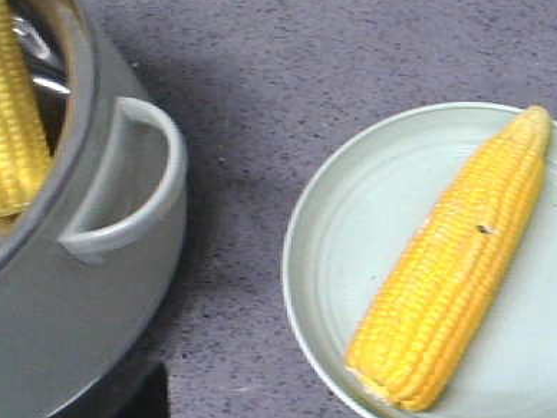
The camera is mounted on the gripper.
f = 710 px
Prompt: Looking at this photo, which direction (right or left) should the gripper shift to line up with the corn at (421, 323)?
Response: right

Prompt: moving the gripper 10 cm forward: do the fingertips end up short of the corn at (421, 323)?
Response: yes

